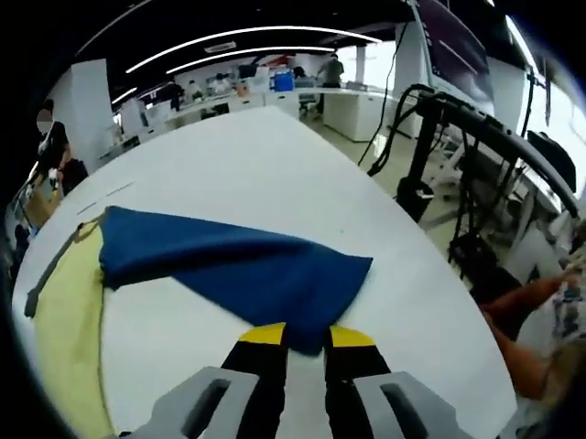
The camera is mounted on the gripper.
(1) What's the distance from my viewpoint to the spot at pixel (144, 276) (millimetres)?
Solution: It's 148 millimetres away.
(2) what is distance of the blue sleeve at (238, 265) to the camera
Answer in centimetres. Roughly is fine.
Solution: I'd say 16 centimetres.
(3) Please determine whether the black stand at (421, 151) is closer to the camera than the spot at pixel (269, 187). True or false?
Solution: False.
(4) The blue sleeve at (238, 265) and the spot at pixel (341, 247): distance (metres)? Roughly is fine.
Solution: Approximately 0.09 metres.
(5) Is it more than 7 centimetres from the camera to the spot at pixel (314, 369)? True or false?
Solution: True.
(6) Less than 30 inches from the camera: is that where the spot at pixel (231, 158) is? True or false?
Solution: True.
